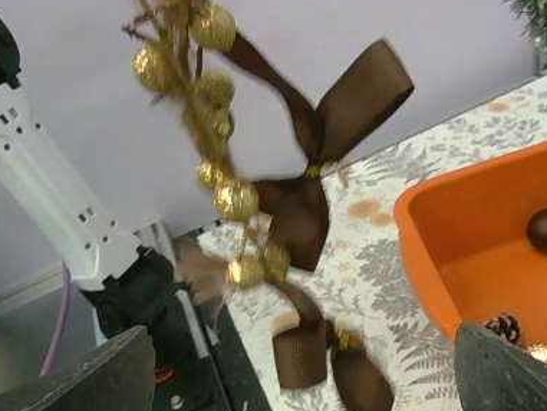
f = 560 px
[request] is point x=240, y=79 more distant from the lens than point x=460, y=229
[reply] yes
[request] Point x=48, y=154 vs point x=464, y=289, which is nearer the lens?
[reply] point x=48, y=154
[request] how far between point x=138, y=388 and point x=240, y=79
(Unit: m) A rough figure will do.
[reply] about 0.77 meters
[request] Estimate the real-world distance between point x=444, y=177 and point x=48, y=154. (Unit: m) A rough figure will do.
[reply] about 0.39 meters
[request] What is the distance between point x=460, y=229 and point x=464, y=289, measured point to point in m? A rough figure will do.
[reply] about 0.07 meters
